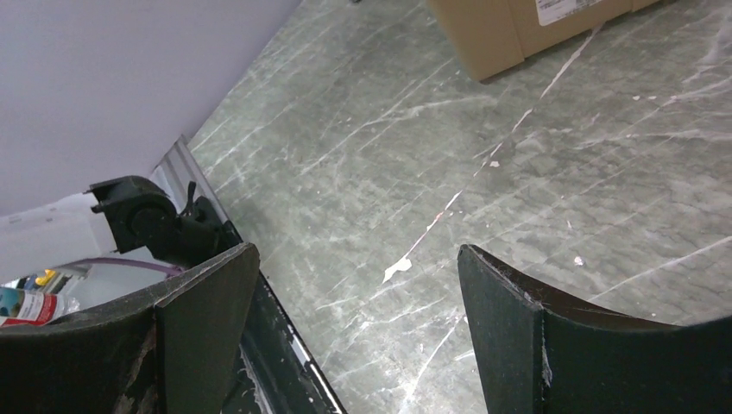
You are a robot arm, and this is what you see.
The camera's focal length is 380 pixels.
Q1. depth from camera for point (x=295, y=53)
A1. Roughly 61 cm from the viewpoint.

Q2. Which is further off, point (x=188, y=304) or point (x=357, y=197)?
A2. The farther one is point (x=357, y=197).

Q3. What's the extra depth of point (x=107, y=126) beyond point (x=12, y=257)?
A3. It's 27 cm deeper.

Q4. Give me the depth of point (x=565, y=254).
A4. Estimated at 28 cm.

